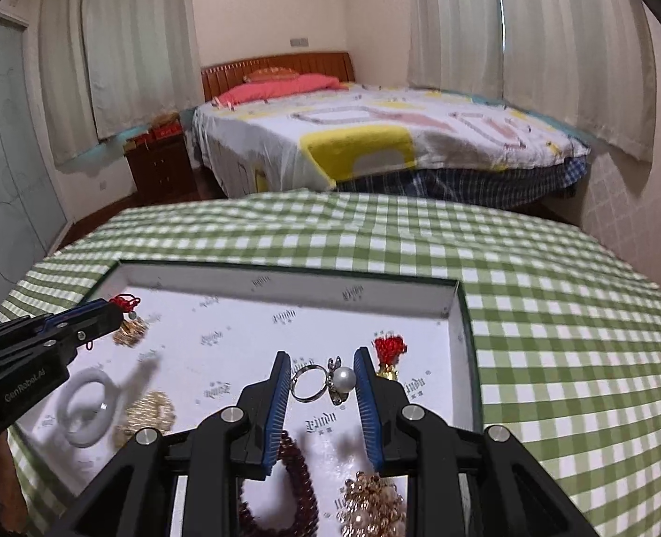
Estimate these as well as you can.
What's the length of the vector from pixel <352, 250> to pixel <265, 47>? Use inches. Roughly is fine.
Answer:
roughly 102 in
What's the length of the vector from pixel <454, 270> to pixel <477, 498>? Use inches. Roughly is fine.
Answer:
roughly 9 in
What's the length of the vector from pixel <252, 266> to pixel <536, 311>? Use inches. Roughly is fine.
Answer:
roughly 10 in
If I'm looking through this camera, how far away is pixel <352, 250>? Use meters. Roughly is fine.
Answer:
About 0.27 m.
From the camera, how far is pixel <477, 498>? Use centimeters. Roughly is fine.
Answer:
Around 5 cm.
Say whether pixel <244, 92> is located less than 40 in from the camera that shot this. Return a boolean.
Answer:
False
